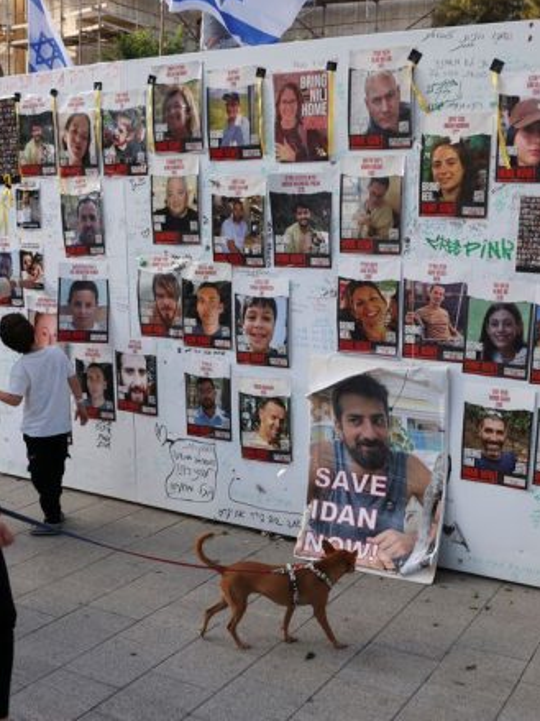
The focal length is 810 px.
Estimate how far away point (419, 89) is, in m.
4.47
